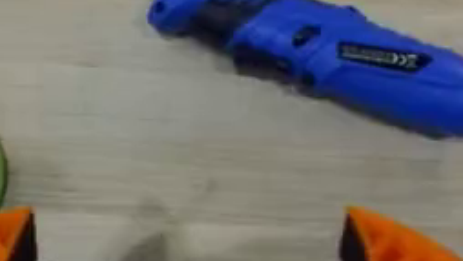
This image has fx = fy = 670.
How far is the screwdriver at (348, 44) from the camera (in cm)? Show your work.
Physical size ≈ 5.1 cm
Opposite edges: (328, 97), (362, 12)
Apparent size = √((362 - 328)² + (97 - 12)²) = 92 px
Depth = focal length · physical size / apparent size = 670 · 5.1 / 92 = 37.1 cm
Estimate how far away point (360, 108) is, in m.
0.406
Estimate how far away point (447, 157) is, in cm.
40.1
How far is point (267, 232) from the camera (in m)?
0.396
